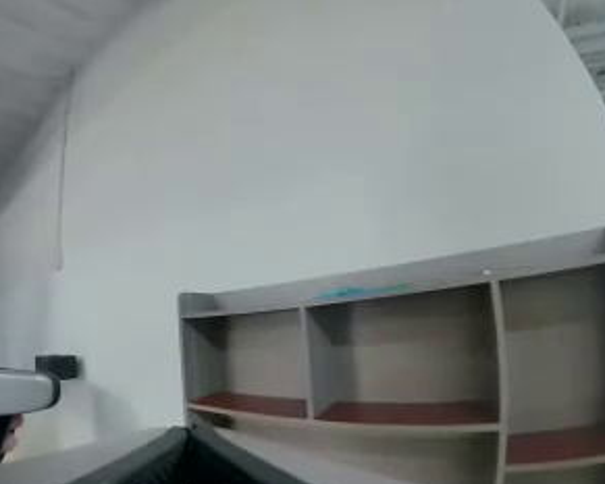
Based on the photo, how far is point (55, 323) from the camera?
1.22 meters

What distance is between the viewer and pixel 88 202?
122.5 cm

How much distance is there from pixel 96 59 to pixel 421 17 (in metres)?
1.76

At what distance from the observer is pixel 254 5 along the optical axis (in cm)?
96.0

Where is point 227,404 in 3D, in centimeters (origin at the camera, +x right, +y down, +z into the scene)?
(-15.3, 36.8, 64.0)

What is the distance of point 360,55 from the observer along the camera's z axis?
2.526 feet

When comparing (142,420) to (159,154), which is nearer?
(142,420)

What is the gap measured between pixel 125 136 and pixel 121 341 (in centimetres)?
87.0

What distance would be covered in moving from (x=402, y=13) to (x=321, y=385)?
2.924 feet

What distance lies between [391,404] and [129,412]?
0.88m

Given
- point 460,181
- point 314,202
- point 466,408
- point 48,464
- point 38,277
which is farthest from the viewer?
point 38,277

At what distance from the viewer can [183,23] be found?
3.681 feet

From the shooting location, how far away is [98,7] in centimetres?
131.5

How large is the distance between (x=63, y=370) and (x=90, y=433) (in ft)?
1.00

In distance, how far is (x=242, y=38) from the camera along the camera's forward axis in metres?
0.95

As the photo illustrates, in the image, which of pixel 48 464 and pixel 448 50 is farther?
pixel 448 50

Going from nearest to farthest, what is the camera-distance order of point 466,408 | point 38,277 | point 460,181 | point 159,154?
point 466,408, point 460,181, point 159,154, point 38,277

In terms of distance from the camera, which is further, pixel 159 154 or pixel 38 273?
pixel 38 273

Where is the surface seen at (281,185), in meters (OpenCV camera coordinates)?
(-0.050, -0.143, 0.804)

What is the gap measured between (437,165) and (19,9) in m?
2.15

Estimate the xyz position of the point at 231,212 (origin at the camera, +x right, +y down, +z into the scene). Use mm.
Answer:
(-192, -83, 857)

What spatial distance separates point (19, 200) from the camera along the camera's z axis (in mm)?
1736

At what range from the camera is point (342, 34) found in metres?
0.80
